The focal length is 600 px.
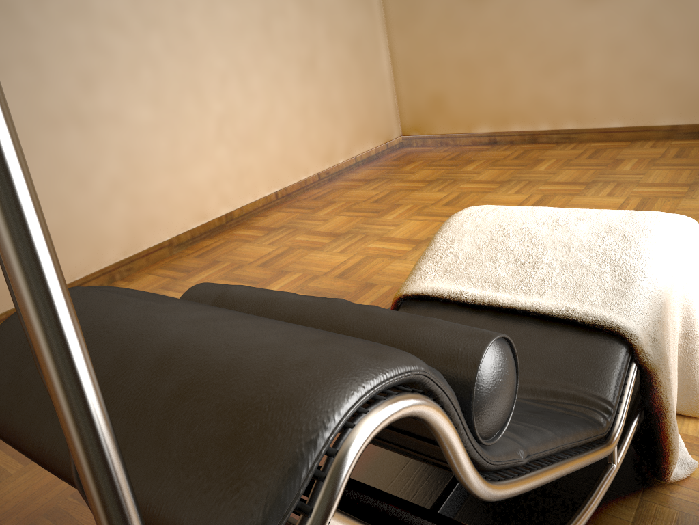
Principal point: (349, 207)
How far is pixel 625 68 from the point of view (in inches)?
163

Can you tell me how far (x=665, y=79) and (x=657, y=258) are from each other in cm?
318

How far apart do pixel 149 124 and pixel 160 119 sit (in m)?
0.08

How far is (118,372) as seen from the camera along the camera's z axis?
604 millimetres

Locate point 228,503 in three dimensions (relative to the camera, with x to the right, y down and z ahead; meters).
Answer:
(-0.09, 0.22, 0.44)

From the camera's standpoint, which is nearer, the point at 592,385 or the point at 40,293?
the point at 40,293

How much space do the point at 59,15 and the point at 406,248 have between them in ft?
6.77

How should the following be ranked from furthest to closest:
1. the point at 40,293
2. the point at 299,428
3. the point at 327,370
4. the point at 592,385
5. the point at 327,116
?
the point at 327,116 → the point at 592,385 → the point at 327,370 → the point at 299,428 → the point at 40,293

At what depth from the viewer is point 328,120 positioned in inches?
182

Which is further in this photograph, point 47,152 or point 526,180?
point 526,180

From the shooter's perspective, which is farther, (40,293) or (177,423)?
(177,423)

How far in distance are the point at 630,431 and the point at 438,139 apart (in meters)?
4.14

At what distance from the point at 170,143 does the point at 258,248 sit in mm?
809

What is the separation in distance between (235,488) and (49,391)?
177mm

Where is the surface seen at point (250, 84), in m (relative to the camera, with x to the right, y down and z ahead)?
(-0.66, -0.82, 3.98)

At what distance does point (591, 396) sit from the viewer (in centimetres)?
115

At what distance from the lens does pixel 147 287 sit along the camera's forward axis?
3095 mm

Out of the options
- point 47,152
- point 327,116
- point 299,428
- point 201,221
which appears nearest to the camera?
point 299,428

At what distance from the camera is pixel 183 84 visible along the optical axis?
11.7 feet

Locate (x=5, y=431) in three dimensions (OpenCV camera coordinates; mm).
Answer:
(-361, 233, 632)

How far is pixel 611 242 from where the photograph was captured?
142 cm

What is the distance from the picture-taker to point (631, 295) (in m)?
1.28

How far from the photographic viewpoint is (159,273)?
3.27m
